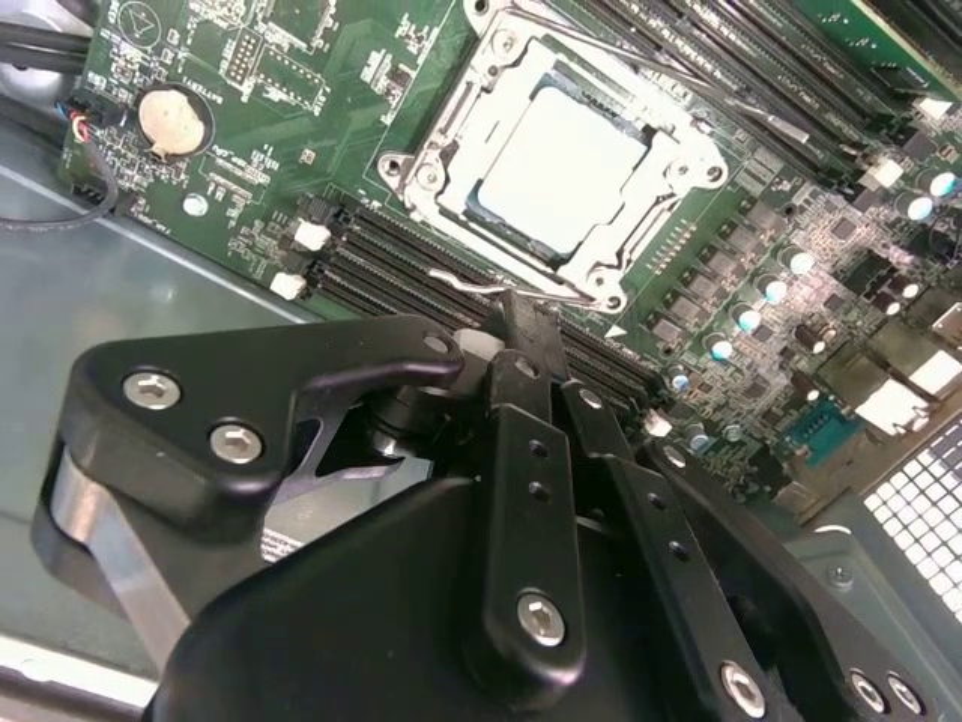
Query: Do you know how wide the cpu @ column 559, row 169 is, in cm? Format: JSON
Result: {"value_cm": 4.4}
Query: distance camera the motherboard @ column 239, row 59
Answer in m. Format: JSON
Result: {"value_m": 0.186}
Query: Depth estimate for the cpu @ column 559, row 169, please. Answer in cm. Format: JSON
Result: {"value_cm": 19.5}
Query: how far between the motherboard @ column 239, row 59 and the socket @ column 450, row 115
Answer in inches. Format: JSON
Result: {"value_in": 2.7}
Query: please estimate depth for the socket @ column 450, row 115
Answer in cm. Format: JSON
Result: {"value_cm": 19.0}
